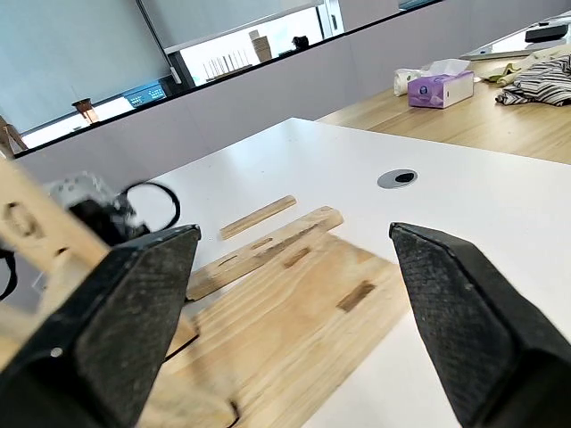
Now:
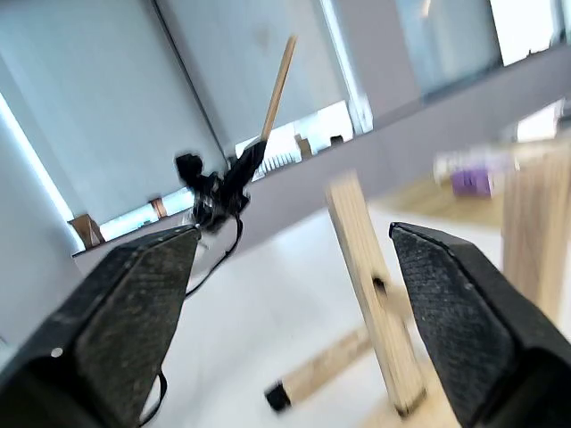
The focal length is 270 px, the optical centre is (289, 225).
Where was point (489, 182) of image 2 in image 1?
[444, 92]
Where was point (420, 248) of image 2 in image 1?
on the gripper
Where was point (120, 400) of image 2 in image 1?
on the gripper
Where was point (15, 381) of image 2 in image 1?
on the gripper
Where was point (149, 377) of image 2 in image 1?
on the gripper
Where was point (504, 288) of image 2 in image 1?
on the gripper
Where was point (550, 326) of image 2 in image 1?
on the gripper
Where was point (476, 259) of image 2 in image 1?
on the gripper
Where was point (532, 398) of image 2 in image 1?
on the gripper
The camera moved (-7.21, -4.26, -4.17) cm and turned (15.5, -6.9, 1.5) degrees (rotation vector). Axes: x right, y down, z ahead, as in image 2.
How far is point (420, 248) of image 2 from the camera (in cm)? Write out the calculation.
Match in image 1: it moves with the camera, so can't triangulate
Depth by eye ≈ 7.9 cm
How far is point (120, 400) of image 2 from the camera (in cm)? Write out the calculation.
Match in image 1: it moves with the camera, so can't triangulate
Depth by eye ≈ 6.0 cm
